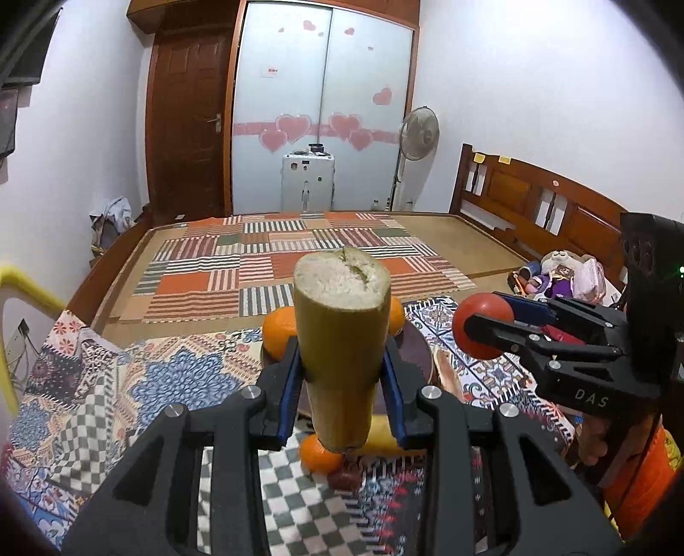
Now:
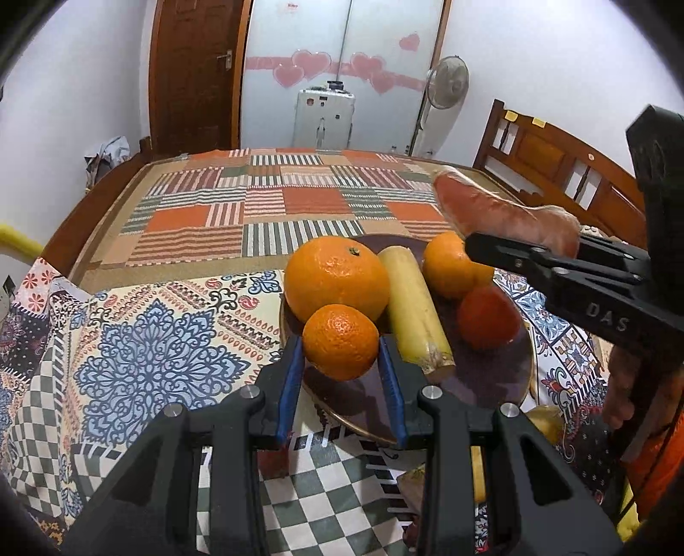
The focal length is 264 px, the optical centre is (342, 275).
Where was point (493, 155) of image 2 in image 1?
[467, 198]
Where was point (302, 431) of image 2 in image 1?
hidden
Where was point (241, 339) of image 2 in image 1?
[239, 369]
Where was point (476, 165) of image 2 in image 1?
[452, 210]
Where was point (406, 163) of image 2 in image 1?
[383, 219]
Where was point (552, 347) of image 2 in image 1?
[469, 368]
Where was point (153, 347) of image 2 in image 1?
[184, 374]
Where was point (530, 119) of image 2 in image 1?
[497, 157]
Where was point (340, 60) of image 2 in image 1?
[320, 121]
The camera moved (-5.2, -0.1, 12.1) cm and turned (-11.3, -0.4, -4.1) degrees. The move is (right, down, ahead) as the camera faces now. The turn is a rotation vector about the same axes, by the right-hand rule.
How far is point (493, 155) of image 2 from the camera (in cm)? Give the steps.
In image 1: (467, 198)
Lens distortion: too large to triangulate
Estimated depth ~ 133.4 cm
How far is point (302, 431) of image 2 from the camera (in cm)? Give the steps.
In image 1: hidden, so can't triangulate
Estimated depth ~ 13.2 cm
